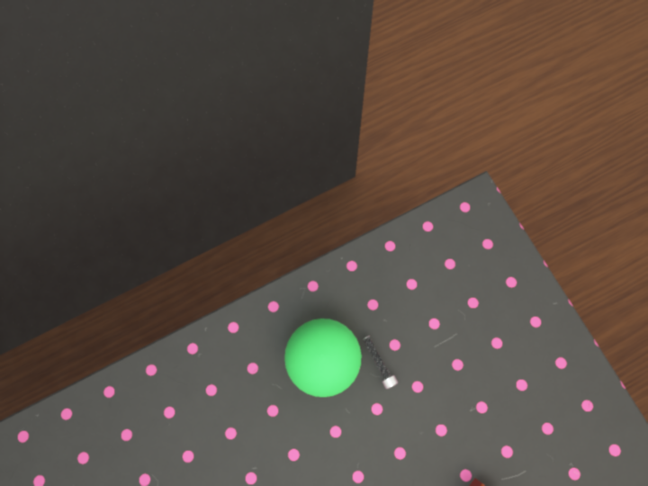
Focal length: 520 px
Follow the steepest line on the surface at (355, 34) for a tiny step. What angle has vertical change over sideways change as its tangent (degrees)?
90°.

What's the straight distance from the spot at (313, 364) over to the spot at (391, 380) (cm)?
8.7 centimeters.

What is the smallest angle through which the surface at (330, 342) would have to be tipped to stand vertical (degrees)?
66°.

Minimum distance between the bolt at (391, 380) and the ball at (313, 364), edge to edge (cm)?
1.4 centimeters.

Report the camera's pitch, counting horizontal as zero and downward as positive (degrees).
76°.

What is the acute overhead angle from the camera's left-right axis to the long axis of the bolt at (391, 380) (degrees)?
62°.

